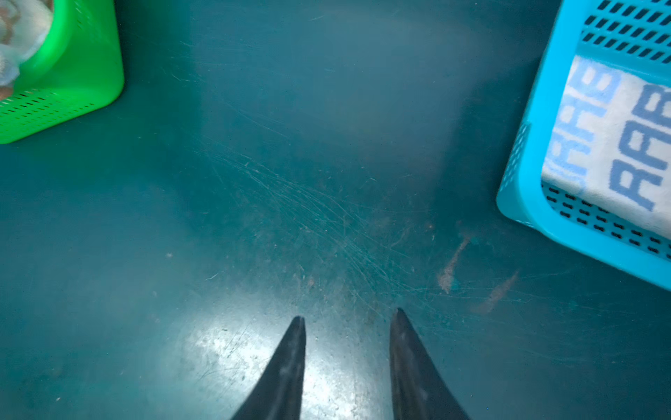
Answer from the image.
- Camera distance of the towel seen at column 609, row 149?
- approx. 22.4 centimeters
- Please say if the towel seen at column 609, row 149 is on the left or right of the tool.
- right
- In the gripper's frame of reference, is the towel seen at column 609, row 149 up or down from the jaws' axis, and how much?
- 2.4 centimeters up
